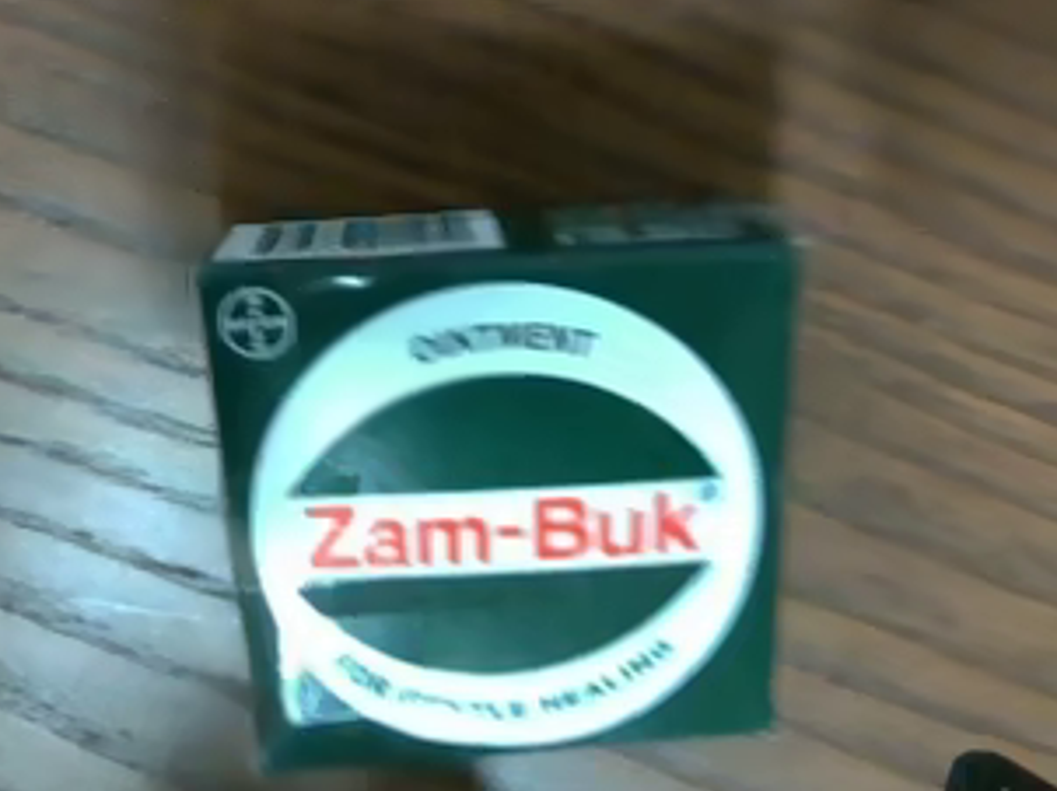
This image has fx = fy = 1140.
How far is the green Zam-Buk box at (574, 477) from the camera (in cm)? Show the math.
Real span ≈ 6.0 cm
Endpoints: (228, 499), (780, 465)
Span in the image = √((780 - 228)² + (499 - 465)²) = 553 px
Depth = focal length · real span / span in the image = 1140 · 6.0 / 553 = 12.4 cm
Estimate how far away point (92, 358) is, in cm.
14.7
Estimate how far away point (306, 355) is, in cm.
11.8
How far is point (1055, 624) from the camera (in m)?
0.163
